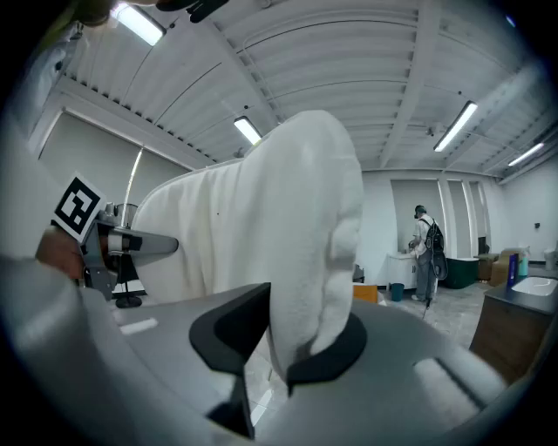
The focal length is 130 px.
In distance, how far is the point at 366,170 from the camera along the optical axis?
252.8cm

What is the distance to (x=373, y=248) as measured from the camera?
2433 millimetres

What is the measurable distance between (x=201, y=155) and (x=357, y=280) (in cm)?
381.7

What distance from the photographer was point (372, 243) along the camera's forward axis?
8.048ft

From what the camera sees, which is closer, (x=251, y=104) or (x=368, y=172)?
(x=251, y=104)

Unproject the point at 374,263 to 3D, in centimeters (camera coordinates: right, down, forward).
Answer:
(197.3, 90.8, 238.5)

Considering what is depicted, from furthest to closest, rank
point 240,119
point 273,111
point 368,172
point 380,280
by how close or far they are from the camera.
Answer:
point 368,172, point 380,280, point 273,111, point 240,119

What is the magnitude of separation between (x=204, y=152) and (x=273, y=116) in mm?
1764

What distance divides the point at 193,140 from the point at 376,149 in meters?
3.58

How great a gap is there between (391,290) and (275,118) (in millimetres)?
3788

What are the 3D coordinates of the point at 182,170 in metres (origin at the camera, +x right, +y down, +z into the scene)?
(-2.144, -1.100, 2.355)

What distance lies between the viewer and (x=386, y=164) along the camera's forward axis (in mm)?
2345

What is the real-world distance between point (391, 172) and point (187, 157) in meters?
4.48

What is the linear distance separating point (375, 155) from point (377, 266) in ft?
7.80

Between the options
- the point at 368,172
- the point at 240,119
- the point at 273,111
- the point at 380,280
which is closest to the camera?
the point at 240,119

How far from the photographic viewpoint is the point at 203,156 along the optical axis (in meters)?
2.50

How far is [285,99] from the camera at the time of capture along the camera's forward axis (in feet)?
4.42

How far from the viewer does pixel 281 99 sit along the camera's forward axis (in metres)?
1.35

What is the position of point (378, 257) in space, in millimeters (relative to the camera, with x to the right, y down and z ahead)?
(2063, 777, 2368)

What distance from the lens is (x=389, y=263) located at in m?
2.20

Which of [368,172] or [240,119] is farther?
[368,172]

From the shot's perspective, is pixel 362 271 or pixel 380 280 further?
pixel 380 280

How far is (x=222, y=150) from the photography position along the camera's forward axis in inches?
95.17
